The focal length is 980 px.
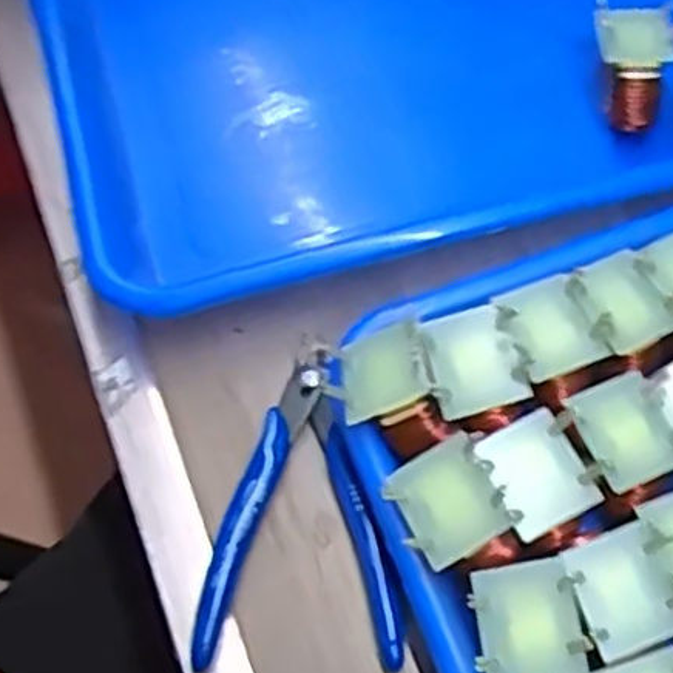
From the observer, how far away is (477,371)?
0.32 meters

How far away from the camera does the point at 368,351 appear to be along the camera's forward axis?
1.104 feet

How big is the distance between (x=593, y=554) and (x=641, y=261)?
108 millimetres

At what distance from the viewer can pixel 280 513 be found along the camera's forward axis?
355 mm

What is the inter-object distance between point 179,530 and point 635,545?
160 millimetres

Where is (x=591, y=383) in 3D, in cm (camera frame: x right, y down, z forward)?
(8.6, 1.6, 31.7)

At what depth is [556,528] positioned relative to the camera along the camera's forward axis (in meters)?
0.30

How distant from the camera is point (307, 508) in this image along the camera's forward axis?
0.35 meters

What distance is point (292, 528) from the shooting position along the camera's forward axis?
0.35 metres

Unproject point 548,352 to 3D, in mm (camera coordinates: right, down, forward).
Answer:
(72, 6, 320)

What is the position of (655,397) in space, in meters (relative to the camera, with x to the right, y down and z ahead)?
(0.105, 0.020, 0.308)

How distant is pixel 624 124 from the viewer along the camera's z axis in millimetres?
393

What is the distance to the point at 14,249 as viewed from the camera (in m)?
1.26

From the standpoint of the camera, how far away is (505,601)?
0.936 ft
